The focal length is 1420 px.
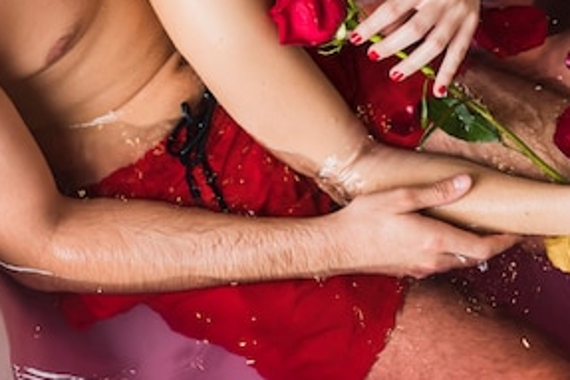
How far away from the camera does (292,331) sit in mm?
1530

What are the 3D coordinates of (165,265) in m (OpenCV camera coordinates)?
(-0.12, 0.08, 1.49)

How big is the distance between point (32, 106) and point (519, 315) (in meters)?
0.59

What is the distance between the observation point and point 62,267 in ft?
4.77

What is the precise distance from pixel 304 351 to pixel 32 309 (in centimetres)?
30

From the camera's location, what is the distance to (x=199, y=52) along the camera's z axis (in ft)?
4.42

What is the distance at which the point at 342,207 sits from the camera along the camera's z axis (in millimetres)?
1534

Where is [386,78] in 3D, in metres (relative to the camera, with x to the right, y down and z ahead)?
(0.11, -0.12, 1.59)

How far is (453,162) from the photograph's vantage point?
1.50 meters

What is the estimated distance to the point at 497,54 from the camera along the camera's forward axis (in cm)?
163

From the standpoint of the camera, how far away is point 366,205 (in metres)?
1.46

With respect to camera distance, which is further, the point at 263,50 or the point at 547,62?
the point at 547,62

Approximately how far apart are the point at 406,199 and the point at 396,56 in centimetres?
20

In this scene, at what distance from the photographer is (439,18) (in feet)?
4.47

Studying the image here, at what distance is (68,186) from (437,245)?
1.32 ft

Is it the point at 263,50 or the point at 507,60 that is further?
the point at 507,60

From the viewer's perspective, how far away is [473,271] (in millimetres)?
1614

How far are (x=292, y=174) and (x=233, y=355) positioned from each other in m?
0.22

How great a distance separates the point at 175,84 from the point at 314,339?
0.31 m

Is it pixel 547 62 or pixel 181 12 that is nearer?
pixel 181 12

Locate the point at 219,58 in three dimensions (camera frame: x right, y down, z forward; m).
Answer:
(-0.06, -0.12, 1.34)
